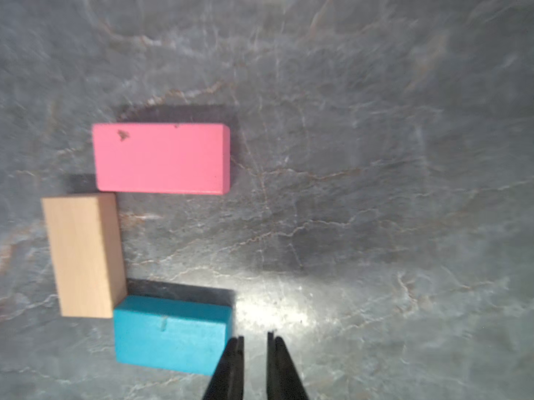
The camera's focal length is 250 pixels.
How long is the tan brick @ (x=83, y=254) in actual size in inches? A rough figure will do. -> 2in.
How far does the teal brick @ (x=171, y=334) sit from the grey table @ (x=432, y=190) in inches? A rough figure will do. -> 6in.
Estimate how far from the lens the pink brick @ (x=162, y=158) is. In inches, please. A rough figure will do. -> 4in.
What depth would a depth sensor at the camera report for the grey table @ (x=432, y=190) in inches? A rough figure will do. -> 5in.
